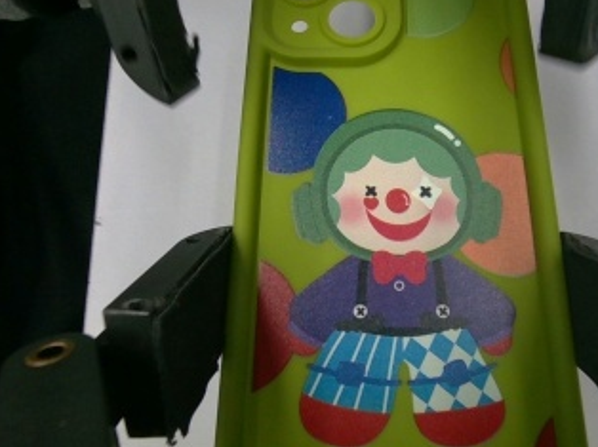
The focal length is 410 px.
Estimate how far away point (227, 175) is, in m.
0.18
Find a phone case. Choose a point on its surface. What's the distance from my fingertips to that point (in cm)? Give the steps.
Where the fingertips would meet: pixel (384, 252), depth ≈ 11.2 cm
Phone case: pixel (398, 331), depth ≈ 7.7 cm
Ahead = object depth - fingertip depth = 7.7 - 11.2 = -3.5 cm
Right of the fingertips ≈ 0.0 cm
Down from the fingertips ≈ 1.2 cm
Total distance = √(ahead² + right² + down²) = √((-3.5)² + 0.0² + 1.2²) = 3.7 cm
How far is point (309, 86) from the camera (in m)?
0.09
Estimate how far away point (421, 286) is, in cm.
7.9
